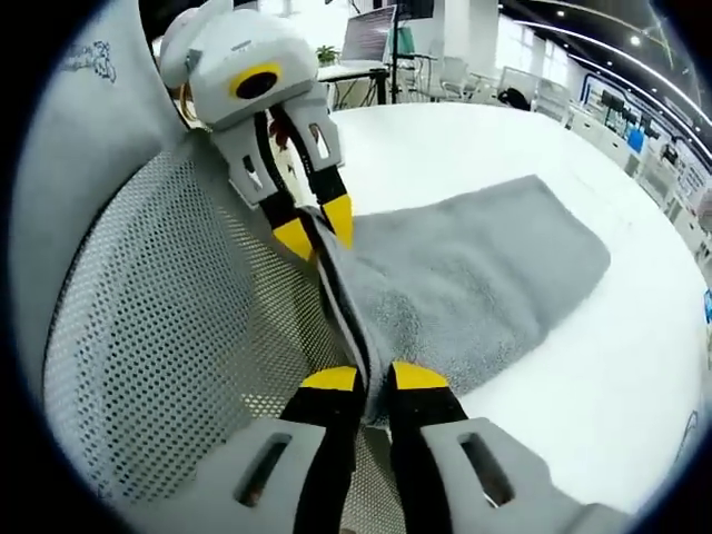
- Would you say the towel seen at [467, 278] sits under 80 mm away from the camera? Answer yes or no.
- no
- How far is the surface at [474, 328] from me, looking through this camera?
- 163 mm
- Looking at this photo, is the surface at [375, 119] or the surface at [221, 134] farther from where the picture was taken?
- the surface at [375, 119]
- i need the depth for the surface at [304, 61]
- 90 mm
